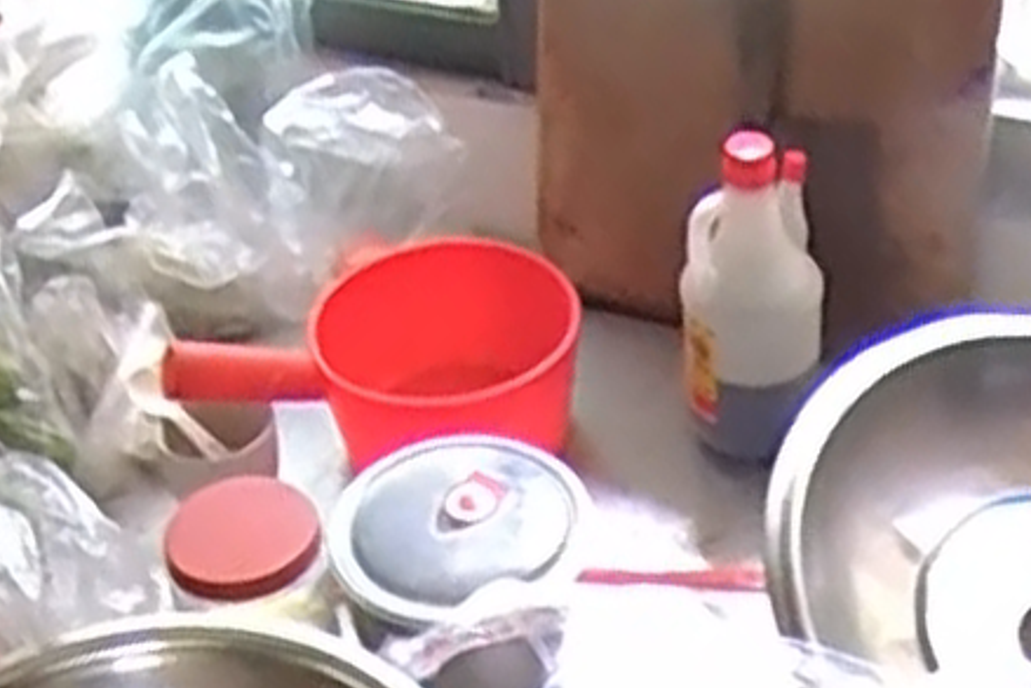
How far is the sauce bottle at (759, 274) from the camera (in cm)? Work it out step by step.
Opposite edges: (751, 129), (751, 463)
True span ≈ 21.1 cm
Span in pixels = 463 − 129 = 334 px
Focal length ≈ 1570 px
Distance from the camera = focal length × true span ÷ span in pixels = 1570 × 21.1 ÷ 334 = 99.2 cm
